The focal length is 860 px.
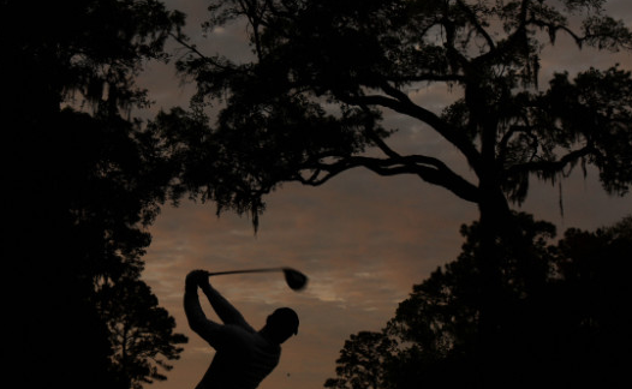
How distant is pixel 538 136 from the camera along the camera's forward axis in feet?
78.2

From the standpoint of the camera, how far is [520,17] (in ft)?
81.3

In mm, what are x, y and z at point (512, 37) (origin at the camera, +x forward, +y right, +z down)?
(24494, 5555, -4436)

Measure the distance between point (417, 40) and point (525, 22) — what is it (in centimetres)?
325

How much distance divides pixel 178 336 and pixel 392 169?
82.4ft

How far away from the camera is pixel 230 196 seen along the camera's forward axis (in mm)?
23444

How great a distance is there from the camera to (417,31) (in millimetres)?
24263

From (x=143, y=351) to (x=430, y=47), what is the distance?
25962 mm

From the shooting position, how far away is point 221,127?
2293cm

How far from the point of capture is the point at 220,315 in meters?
5.03

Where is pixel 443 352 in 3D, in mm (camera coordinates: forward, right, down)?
(42199, 6207, 7667)

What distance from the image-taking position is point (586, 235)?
38.8 metres

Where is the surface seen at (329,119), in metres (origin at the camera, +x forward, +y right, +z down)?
(23.42, 0.37, -2.04)

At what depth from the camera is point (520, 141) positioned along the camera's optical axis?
24.0 meters

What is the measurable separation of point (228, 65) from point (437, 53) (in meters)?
5.81

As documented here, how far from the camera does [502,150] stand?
2369cm

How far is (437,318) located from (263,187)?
76.3 ft
